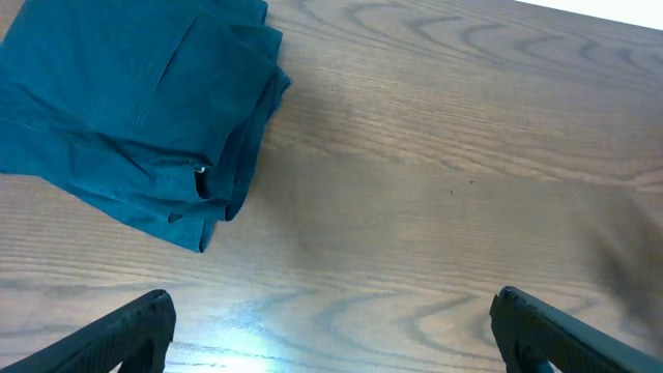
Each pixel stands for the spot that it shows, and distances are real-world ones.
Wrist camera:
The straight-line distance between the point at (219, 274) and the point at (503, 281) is 0.384 m.
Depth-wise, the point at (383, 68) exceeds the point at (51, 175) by 0.212 m.
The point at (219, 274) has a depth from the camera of 0.407 m.
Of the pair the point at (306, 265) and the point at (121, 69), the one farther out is the point at (306, 265).
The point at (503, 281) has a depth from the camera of 0.470 m.
